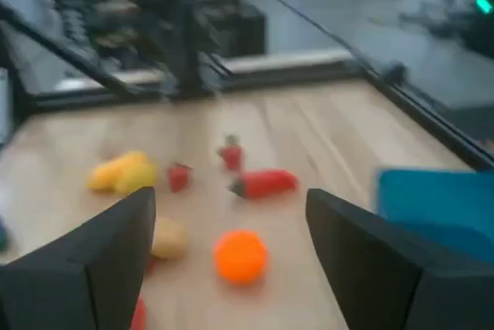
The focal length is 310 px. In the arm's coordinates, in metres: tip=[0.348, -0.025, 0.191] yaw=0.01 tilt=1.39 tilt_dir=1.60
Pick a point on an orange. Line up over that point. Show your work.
Orange: at (240, 256)
Going straight down, the gripper lands: below the picture
Error right in the picture ~ 0.007 m
Error up in the picture ~ 0.113 m
Picture right, in the arm's axes = (cos(yaw), sin(yaw)) = (cos(0.01), sin(0.01)) = (1.000, 0.010)
Picture up, in the arm's axes = (-sin(yaw), cos(yaw)) = (-0.010, 1.000)
Move = error right * picture right + error up * picture up = 0.007 * (1.000, 0.010) + 0.113 * (-0.010, 1.000) = (0.006, 0.113) m
New position = tip + move = (0.348, -0.025) + (0.006, 0.113) = (0.354, 0.088) m
Length of the move = sqrt(0.006**2 + 0.113**2) = 0.113 m
Lined up before moving (within 0.02 m)? 0.113 >= 0.02, so no
